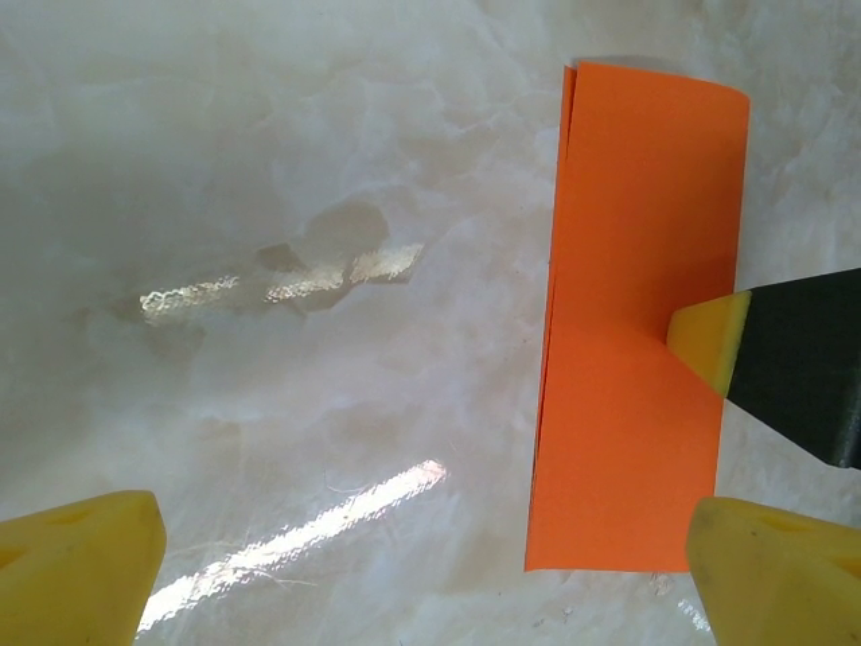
Please report the up or down distance, in the wrist camera image, between the gripper's pointing line and the orange sheet at pixel (x=653, y=141). Answer in a sentence.
To bring the jaws onto the orange sheet at pixel (x=653, y=141) vertically in the wrist view, the gripper should travel 0.045 m up.
Tell me whether the jaws would still fall short of the orange sheet at pixel (x=653, y=141) once pushed 0.1 m along their axis. (yes/no)
yes
gripper has to go left to reach the orange sheet at pixel (x=653, y=141)? (yes/no)
no
